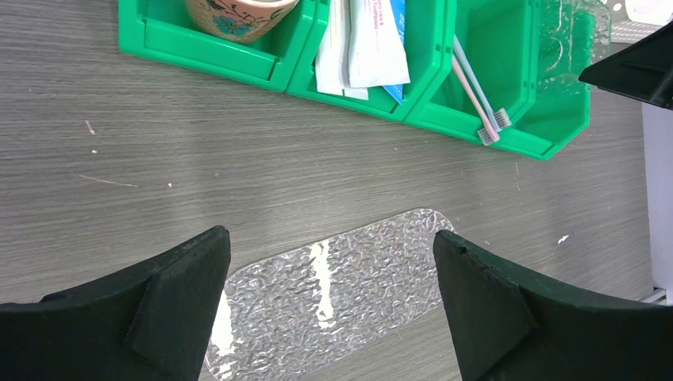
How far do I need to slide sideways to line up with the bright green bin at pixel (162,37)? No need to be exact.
12 centimetres to the left

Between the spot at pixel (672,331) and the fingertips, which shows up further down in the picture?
the spot at pixel (672,331)

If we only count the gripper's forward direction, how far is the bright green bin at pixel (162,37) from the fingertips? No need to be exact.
15 centimetres

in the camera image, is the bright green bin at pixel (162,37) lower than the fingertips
no

